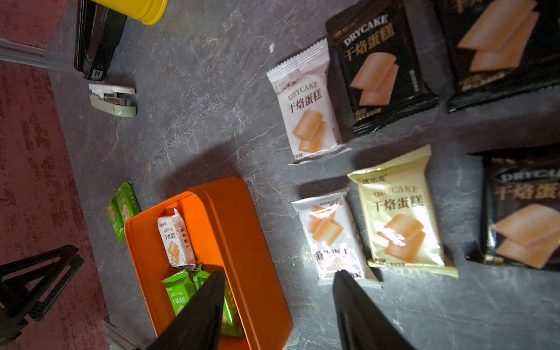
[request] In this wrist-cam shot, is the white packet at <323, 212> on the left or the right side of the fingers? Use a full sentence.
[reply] The lateral correction needed for the white packet at <323, 212> is to the right.
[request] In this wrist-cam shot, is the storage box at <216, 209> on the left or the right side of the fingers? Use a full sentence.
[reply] The lateral correction needed for the storage box is to the left.
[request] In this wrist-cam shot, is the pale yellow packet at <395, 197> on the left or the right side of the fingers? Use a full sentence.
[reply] The lateral correction needed for the pale yellow packet at <395, 197> is to the right.
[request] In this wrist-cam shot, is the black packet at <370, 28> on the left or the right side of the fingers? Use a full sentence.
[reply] The lateral correction needed for the black packet at <370, 28> is to the right.
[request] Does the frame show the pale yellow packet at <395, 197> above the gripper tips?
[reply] Yes.
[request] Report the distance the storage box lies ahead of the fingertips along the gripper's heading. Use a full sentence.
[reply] Moving straight along its axis, the tool tip reaches the level of the storage box after 3.4 inches.
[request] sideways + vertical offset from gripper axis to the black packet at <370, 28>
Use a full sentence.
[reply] The in-plane displacement from the gripper axis to the black packet at <370, 28> amounts to 2.4 inches to the right and 4.3 inches up.
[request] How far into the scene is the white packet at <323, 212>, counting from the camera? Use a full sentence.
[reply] The white packet at <323, 212> has a depth from the camera of 6.6 inches.
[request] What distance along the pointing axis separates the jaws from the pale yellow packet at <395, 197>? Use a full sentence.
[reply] The forward distance from the fingertips along the approach axis to the pale yellow packet at <395, 197> is 2.2 inches.
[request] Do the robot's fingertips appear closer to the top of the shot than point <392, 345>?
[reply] Yes.
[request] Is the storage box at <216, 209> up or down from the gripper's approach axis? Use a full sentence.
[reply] In the gripper's own frame, the vertical direction toward the storage box at <216, 209> is down.
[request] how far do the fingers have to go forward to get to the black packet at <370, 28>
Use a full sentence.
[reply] In the pointing direction, the distance still to close between the jaws and the black packet at <370, 28> is 3.7 inches.
